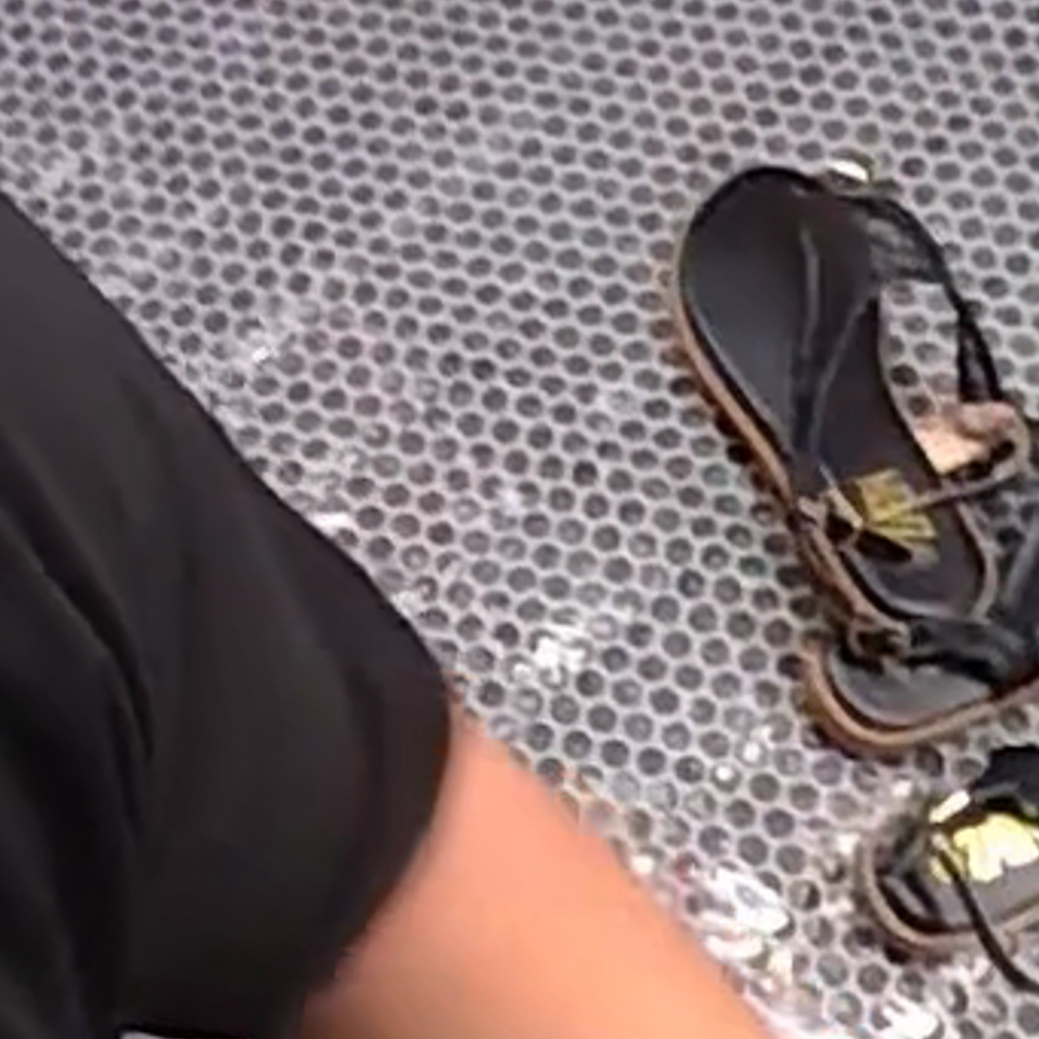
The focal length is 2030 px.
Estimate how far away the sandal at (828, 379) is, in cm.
82.3
